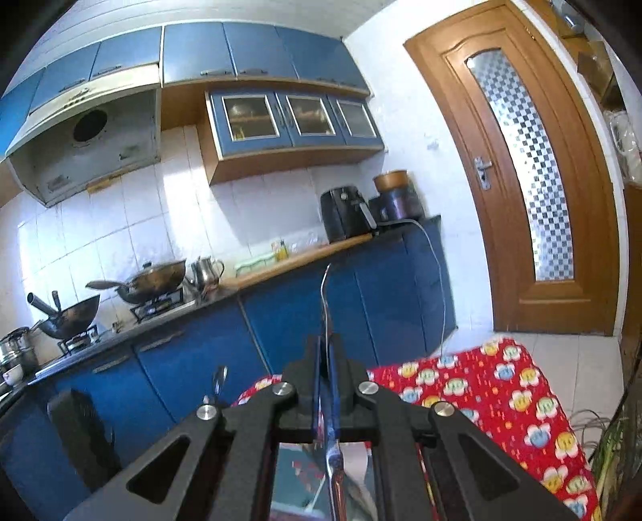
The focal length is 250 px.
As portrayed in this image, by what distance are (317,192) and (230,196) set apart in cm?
55.9

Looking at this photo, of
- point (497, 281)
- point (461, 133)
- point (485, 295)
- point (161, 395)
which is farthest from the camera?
point (485, 295)

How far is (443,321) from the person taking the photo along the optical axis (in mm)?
1397

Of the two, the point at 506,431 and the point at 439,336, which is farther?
the point at 439,336

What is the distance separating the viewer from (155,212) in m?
0.988

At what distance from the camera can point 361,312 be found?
1.010 meters

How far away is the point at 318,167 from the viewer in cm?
151.5

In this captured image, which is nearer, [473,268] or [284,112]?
[284,112]

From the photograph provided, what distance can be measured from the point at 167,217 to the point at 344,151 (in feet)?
3.449

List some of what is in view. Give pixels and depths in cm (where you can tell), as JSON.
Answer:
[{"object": "cloth", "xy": [501, 396], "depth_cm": 24.7}, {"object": "metal utensil", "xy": [326, 304]}, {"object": "wooden door", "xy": [521, 168]}]

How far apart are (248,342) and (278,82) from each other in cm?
124.4

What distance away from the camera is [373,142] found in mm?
1392

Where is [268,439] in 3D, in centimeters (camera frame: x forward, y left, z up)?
(5.5, 1.4, -4.4)

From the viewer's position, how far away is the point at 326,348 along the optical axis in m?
0.110

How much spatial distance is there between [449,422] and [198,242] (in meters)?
1.263

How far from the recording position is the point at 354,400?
0.076m

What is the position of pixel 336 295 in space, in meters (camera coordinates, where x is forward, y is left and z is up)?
(0.942, -0.058, -0.066)

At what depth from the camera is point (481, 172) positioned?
102.3cm
